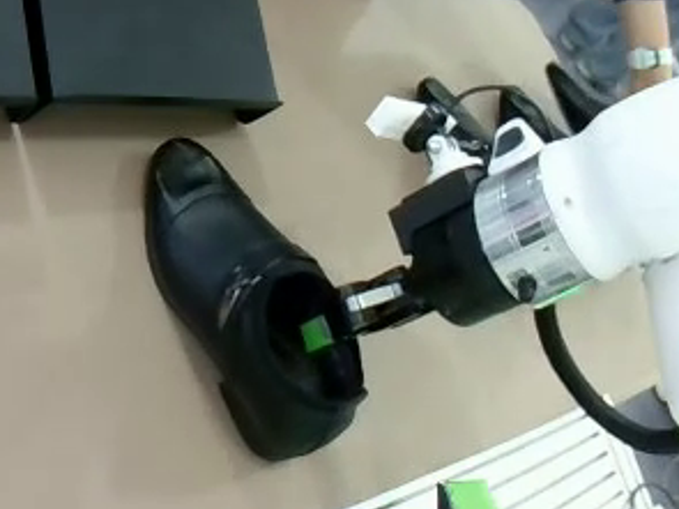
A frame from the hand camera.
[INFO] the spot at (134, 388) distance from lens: 576 mm
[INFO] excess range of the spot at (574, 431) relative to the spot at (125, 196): 441 mm
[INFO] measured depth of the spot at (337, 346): 578 mm
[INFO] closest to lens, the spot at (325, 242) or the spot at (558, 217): The spot at (558, 217)
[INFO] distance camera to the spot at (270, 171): 759 mm
